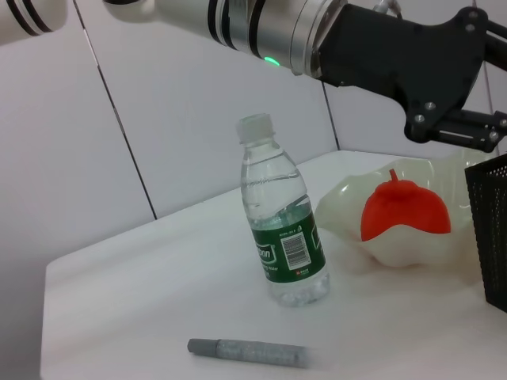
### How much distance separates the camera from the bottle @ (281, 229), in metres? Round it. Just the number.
0.42

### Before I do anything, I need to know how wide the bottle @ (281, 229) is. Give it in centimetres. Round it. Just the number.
6

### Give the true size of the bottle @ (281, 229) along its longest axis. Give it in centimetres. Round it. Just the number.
18

